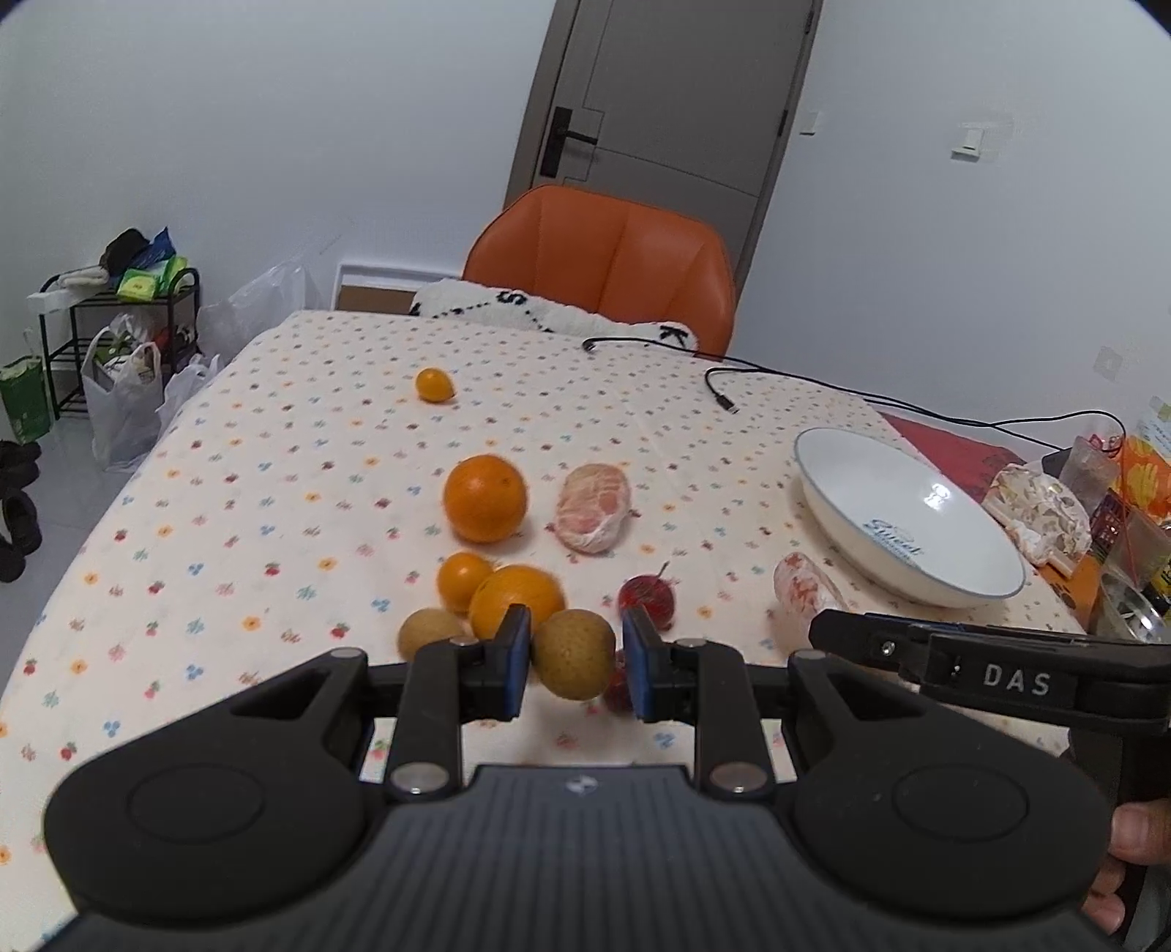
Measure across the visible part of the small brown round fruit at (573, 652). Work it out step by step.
Real size ≈ 2.5 cm
Edge pixels: (573, 609), (573, 699)
Size in pixels = 699 - 609 = 90 px
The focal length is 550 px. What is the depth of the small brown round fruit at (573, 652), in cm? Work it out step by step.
Depth = focal length × real size / size in pixels = 550 × 2.5 / 90 = 15.3 cm
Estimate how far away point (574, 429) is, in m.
0.388
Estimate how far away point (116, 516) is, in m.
0.199
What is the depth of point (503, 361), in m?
0.474
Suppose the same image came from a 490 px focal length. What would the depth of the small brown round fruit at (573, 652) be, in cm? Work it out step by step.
Depth = focal length × real size / size in pixels = 490 × 2.5 / 90 = 13.6 cm
